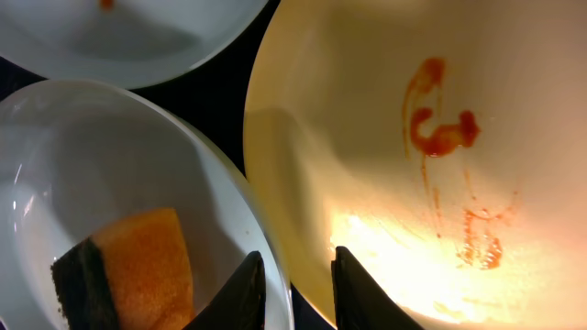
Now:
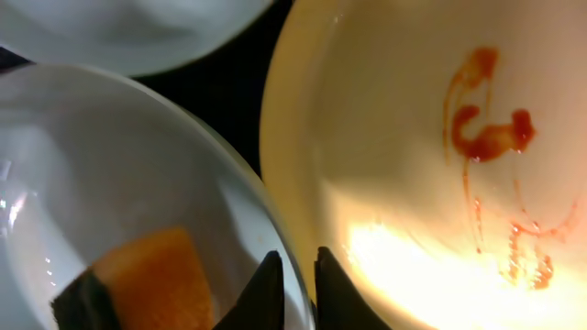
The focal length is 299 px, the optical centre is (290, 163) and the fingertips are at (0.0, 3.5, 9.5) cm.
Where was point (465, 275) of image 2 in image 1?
[428, 258]
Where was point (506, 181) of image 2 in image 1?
[458, 173]
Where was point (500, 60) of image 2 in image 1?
[447, 69]
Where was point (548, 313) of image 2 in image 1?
[499, 289]
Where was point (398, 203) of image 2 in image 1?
[368, 194]
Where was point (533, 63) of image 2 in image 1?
[474, 72]
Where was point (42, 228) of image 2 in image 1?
[47, 226]
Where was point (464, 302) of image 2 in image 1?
[428, 283]
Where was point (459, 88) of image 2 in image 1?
[415, 93]
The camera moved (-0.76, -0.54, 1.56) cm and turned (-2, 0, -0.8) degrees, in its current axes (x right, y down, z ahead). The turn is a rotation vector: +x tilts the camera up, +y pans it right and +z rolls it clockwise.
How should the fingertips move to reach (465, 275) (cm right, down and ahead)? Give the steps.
Same point in image 1: (428, 258)
Lens distortion: small
Corrected for the turn = (428, 258) rotated by (2, 0, 0.8) degrees = (425, 249)
Parallax in x = 425 - 465 = -40 px
Pixels from centre = 425 - 290 = 135 px
Depth = (focal length * move right - pixels from centre * move ahead) / parallax = (299 * (-0.76) - 135 * 1.56) / (-40) = (-227.24 - 210.6) / (-40) = -437.84 / (-40) = 10.9 cm
Right of the camera = (x - centre x) * depth / focal length = (465 - 290) * 10.9 / 299 = 6.4 cm
Down from the camera = (y - centre y) * depth / focal length = (275 - 163) * 10.9 / 299 = 4.1 cm
Offset = (right, down, depth) - fingertips = (6.4, 4.1, 10.9) - (0.0, 3.5, 9.5) = (6.4, 0.6, 1.4) cm
Would the fingertips close on that exact spot? no
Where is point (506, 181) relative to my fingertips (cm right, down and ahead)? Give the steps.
Same point in image 1: (458, 173)
Lens distortion: small
Corrected for the turn = (458, 173) rotated by (2, 0, 0.8) degrees = (458, 165)
Parallax in x = 458 - 506 = -48 px
Pixels from centre = 458 - 290 = 168 px
Depth = (focal length * move right - pixels from centre * move ahead) / parallax = (299 * (-0.76) - 168 * 1.56) / (-48) = (-227.24 - 262.08) / (-48) = -489.32 / (-48) = 10.2 cm
Right of the camera = (x - centre x) * depth / focal length = (506 - 290) * 10.2 / 299 = 7.4 cm
Down from the camera = (y - centre y) * depth / focal length = (181 - 163) * 10.2 / 299 = 0.6 cm
Offset = (right, down, depth) - fingertips = (7.4, 0.6, 10.2) - (0.0, 3.5, 9.5) = (7.4, -2.9, 0.7) cm
Would the fingertips close on that exact spot? no
